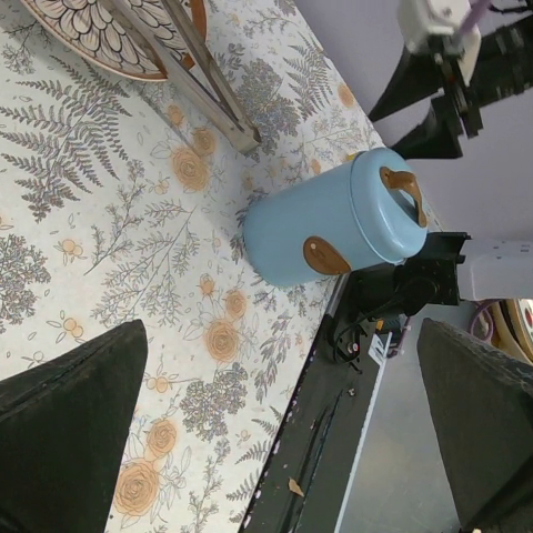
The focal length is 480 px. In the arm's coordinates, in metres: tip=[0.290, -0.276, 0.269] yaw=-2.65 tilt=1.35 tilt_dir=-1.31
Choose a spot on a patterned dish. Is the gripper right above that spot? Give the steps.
Patterned dish: at (97, 36)
Spot straight below the gripper: (7, 396)
Offset right in the picture ≈ 0.003 m
Offset up in the picture ≈ 0.307 m
Picture right, in the arm's axes = (cos(yaw), sin(yaw)) = (cos(-2.65), sin(-2.65)) = (-0.882, -0.472)
Picture up, in the arm's axes = (-sin(yaw), cos(yaw)) = (0.472, -0.882)
Move = offset right · picture right + offset up · picture up = 0.003 · (-0.882, -0.472) + 0.307 · (0.472, -0.882) = (0.142, -0.272) m
New position = tip + move = (0.290, -0.276) + (0.142, -0.272) = (0.432, -0.548) m
Length of the move = √(0.142² + (-0.272)²) = 0.307 m
Lined up (within 0.02 m)? 0.307 ≥ 0.02, so no
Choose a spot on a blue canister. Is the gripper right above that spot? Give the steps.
Blue canister: at (335, 227)
Spot straight below the gripper: (7, 396)
Offset right in the picture ≈ 0.204 m
Offset up in the picture ≈ 0.158 m
Picture right, in the arm's axes = (cos(yaw), sin(yaw)) = (cos(-2.65), sin(-2.65)) = (-0.882, -0.472)
Picture up, in the arm's axes = (-sin(yaw), cos(yaw)) = (0.472, -0.882)
Move = offset right · picture right + offset up · picture up = 0.204 · (-0.882, -0.472) + 0.158 · (0.472, -0.882) = (-0.105, -0.236) m
New position = tip + move = (0.290, -0.276) + (-0.105, -0.236) = (0.185, -0.512) m
Length of the move = √((-0.105)² + (-0.236)²) = 0.258 m
Lined up (within 0.02 m)? 0.258 ≥ 0.02, so no
